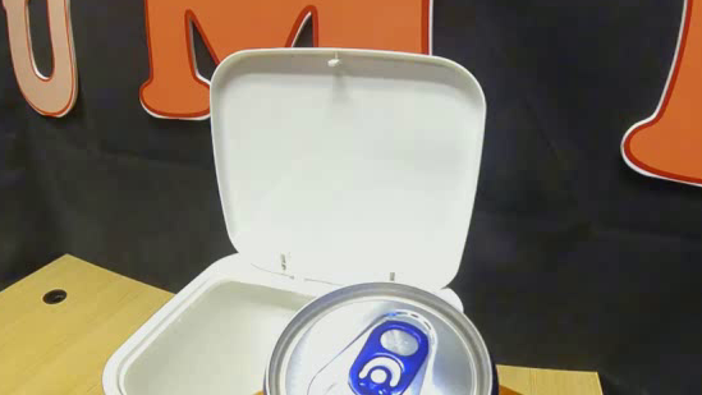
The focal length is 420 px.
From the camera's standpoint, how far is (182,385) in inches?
10.60

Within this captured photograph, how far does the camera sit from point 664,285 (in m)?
0.360

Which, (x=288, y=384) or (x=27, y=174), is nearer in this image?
(x=288, y=384)

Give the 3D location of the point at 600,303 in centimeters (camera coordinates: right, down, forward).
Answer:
(29.5, 14.2, 40.7)

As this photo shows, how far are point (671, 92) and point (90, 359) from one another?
0.842 metres

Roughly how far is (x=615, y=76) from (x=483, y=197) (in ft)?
0.597

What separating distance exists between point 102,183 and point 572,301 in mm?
682

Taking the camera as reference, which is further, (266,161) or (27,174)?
(27,174)

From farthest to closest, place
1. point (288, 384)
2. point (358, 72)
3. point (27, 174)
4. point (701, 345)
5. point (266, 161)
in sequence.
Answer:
point (27, 174), point (701, 345), point (266, 161), point (358, 72), point (288, 384)

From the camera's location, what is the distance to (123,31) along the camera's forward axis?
14.98 inches

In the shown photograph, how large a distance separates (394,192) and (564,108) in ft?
0.592

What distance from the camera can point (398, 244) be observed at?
0.285 metres

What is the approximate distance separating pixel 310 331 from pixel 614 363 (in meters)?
0.563

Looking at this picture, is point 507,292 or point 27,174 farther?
point 27,174

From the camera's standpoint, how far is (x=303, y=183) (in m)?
0.283

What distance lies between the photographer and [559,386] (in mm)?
462

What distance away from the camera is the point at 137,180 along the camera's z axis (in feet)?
1.702

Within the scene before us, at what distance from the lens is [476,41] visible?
0.302m

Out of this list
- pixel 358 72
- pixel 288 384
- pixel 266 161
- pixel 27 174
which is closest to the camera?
pixel 288 384

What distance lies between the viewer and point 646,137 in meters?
0.292

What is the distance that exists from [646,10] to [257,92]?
1.032 feet

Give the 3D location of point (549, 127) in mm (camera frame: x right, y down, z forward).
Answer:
(172, -71, 323)

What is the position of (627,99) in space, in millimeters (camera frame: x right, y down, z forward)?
(235, -99, 284)
